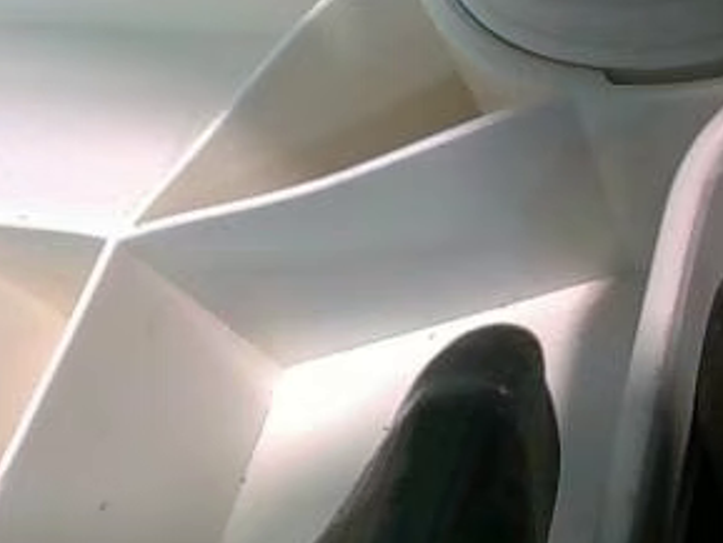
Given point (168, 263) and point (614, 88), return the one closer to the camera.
Point (614, 88).
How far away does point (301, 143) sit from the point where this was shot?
~0.14m.
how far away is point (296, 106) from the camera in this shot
~0.14m.
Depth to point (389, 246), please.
~0.13m.
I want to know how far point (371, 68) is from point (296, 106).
~0.01m.
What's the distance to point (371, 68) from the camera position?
~0.14m.
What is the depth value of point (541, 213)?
~0.12m.
